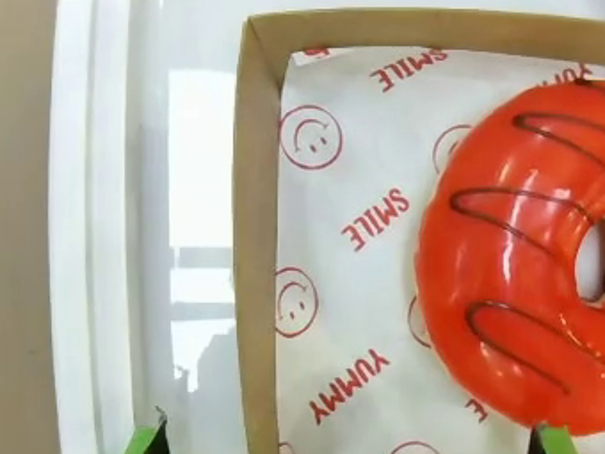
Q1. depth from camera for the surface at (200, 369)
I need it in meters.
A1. 0.164 m

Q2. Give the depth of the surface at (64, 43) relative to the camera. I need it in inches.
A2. 5.9 in

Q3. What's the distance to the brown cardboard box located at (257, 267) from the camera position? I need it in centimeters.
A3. 15.8 cm

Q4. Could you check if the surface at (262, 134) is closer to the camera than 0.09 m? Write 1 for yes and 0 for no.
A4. 0

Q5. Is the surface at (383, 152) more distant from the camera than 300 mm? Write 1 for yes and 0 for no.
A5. 0

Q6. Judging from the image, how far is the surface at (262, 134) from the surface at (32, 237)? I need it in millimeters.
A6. 72 mm

